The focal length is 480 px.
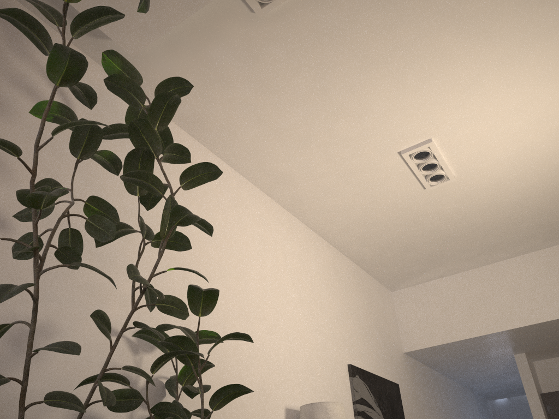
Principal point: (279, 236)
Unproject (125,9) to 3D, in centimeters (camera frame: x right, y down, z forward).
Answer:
(-80, -118, 251)

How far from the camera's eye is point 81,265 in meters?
1.44

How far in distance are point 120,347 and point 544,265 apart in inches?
194

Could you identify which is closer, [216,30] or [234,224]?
[216,30]

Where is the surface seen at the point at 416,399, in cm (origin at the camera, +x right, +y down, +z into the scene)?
(166, 199, 587)

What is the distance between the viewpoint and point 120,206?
8.91 ft

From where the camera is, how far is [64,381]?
209 cm

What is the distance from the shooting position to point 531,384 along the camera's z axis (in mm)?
6216

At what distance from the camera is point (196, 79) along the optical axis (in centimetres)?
310

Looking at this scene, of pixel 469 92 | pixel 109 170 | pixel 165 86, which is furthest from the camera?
pixel 469 92

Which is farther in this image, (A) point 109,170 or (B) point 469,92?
(B) point 469,92

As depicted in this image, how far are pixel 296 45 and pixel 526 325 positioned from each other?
13.8 ft

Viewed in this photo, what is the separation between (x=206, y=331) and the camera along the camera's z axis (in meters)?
2.55

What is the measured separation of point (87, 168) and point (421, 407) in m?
4.98

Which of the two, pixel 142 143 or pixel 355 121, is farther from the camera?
pixel 355 121

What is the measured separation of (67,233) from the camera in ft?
5.82

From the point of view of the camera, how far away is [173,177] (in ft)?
10.5

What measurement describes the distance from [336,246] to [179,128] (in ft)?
7.72

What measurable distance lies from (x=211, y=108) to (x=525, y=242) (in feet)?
12.9

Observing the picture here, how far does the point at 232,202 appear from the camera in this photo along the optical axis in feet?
12.3

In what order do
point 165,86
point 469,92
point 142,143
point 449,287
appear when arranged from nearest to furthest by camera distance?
point 142,143 < point 165,86 < point 469,92 < point 449,287

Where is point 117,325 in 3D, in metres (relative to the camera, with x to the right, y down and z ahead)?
(-0.82, 0.45, 2.43)

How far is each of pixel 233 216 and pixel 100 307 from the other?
1.51m
